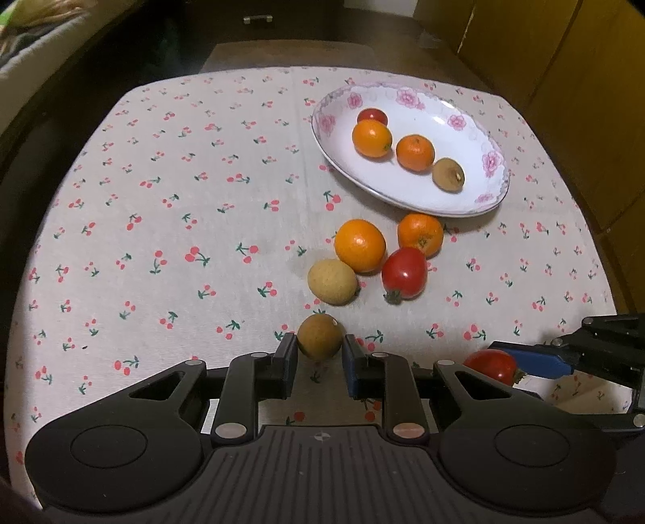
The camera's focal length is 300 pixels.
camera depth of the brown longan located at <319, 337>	149 mm.
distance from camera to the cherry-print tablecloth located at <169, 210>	215 mm.
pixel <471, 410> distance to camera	63 mm.
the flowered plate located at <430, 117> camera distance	284 mm.
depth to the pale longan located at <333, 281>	181 mm.
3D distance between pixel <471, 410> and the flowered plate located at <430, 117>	312 mm.
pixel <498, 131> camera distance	318 mm.
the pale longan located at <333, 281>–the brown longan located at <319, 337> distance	43 mm.
